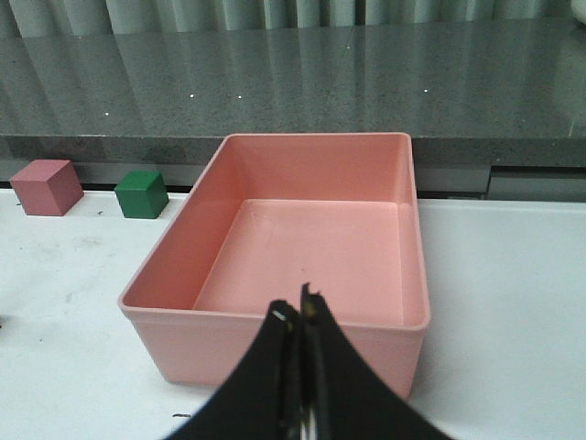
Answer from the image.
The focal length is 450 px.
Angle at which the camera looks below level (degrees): 35°
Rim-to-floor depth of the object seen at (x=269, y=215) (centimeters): 9.9 centimetres
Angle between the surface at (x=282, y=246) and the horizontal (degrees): 1°
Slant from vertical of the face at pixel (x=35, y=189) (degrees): 0°
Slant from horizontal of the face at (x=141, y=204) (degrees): 89°
